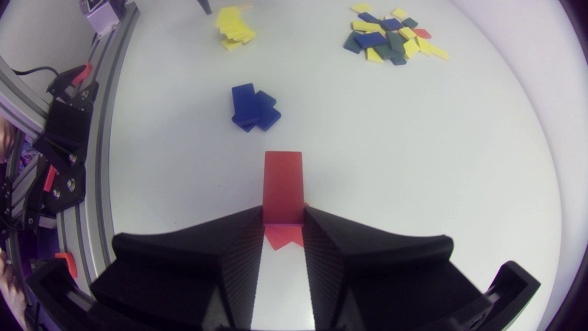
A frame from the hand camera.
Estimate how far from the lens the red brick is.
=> 13.3 cm
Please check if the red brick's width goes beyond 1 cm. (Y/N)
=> Y
